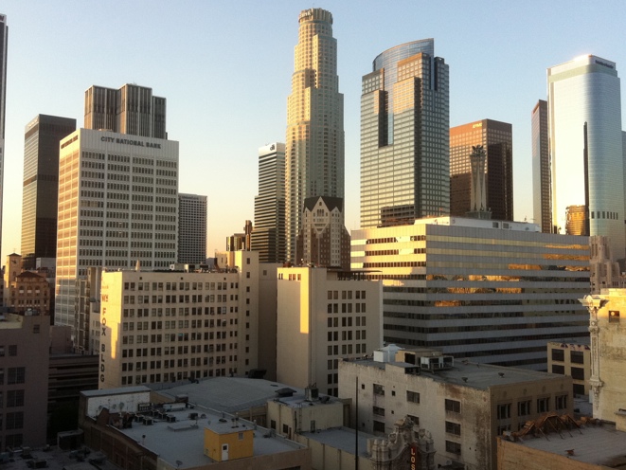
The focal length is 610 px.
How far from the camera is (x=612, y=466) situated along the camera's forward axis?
4274 cm

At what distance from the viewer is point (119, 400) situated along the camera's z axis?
7886 cm

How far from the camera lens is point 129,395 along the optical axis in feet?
260

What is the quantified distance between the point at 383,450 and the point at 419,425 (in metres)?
17.0

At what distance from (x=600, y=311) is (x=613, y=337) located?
334cm

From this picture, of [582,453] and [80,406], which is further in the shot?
[80,406]

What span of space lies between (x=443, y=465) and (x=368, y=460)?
11936 mm

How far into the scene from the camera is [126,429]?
2648 inches

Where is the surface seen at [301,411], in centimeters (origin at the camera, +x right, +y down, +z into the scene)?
(-148, 2277, 7921)

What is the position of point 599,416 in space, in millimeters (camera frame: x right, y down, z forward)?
(34124, 21566, 73769)

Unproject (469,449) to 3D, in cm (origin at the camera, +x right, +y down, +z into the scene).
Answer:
(1805, 2479, 7143)

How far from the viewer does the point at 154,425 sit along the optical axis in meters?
69.9

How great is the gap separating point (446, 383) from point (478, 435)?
7127 millimetres

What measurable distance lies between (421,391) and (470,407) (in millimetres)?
7948

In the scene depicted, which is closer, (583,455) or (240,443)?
(583,455)

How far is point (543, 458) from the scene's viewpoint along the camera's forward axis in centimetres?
4533

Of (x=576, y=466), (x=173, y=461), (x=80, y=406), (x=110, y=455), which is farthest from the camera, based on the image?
(x=80, y=406)

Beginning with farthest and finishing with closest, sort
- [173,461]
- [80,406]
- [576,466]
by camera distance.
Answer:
[80,406] > [173,461] > [576,466]

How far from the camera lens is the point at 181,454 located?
2319 inches

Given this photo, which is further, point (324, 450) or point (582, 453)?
point (324, 450)

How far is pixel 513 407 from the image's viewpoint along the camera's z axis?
71.4 metres

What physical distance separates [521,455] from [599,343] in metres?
33.5

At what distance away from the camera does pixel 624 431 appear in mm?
53976
